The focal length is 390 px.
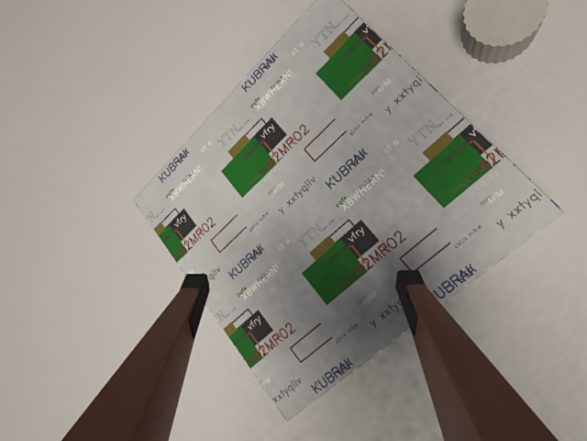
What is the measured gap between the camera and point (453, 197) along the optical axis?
0.639 ft

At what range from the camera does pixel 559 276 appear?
202 millimetres

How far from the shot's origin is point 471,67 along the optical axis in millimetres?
219

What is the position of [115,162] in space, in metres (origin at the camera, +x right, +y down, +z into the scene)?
(-0.141, -0.046, 0.304)

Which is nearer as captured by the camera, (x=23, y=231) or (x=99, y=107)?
(x=99, y=107)

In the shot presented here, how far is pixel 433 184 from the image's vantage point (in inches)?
7.81

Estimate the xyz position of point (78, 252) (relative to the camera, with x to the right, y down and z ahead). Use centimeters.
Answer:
(-17.5, 2.6, 31.5)

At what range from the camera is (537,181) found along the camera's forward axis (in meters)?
0.21

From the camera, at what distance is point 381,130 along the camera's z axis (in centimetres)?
20.8

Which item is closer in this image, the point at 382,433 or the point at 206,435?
the point at 382,433

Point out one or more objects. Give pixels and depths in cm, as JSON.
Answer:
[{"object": "box", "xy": [334, 203], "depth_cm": 21.6}, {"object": "cap", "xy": [500, 28], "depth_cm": 19.5}]

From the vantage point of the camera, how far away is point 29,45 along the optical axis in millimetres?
340

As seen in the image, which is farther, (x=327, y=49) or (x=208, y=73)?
(x=208, y=73)

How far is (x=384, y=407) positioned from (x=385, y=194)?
0.418ft

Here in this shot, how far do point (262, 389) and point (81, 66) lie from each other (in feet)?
0.96

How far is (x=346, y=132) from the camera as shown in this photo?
0.703 ft

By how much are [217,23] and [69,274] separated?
230 mm

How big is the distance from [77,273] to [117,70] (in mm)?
166
